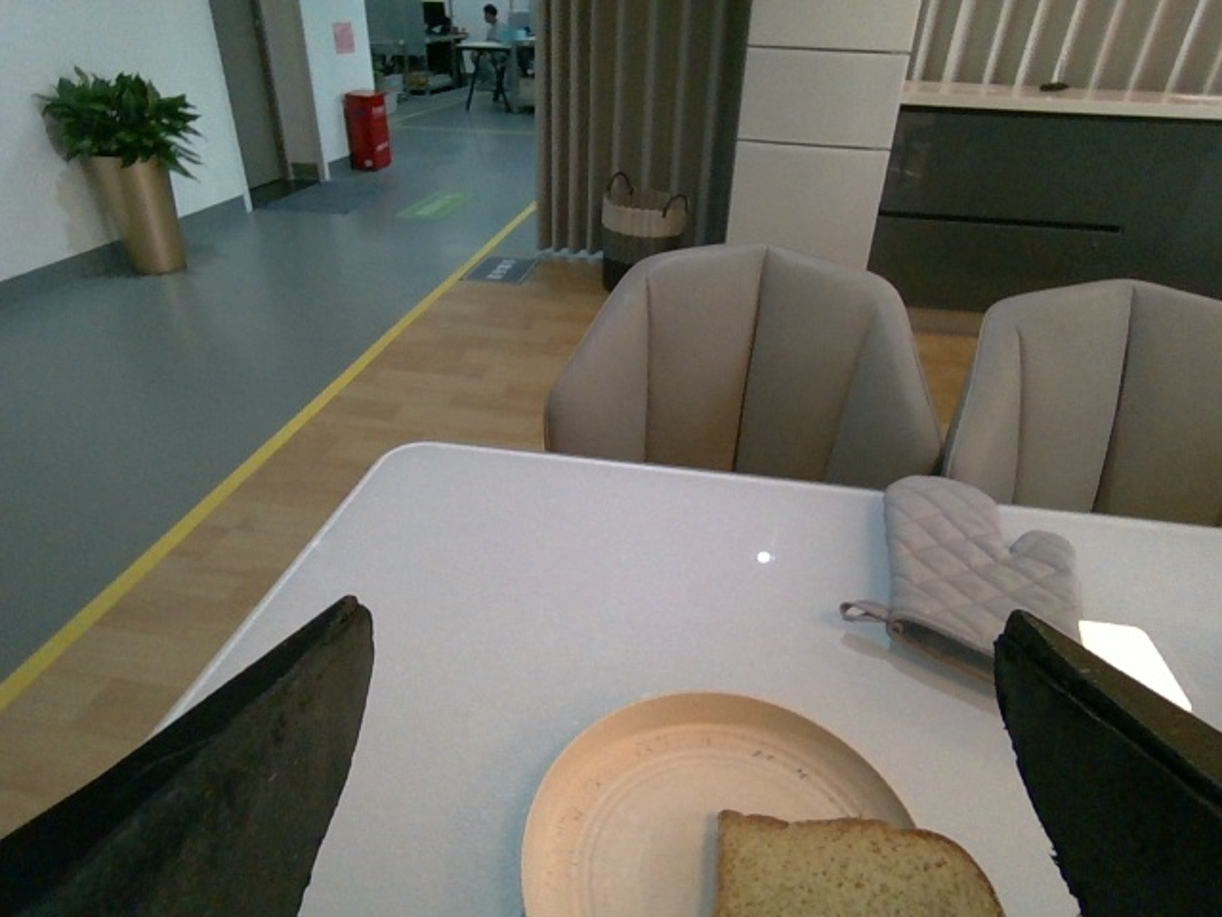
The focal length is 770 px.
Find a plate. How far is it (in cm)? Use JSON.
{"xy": [631, 805], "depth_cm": 46.5}
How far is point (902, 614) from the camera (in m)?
0.574
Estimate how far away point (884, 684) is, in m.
0.557
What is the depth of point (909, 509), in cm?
70.4
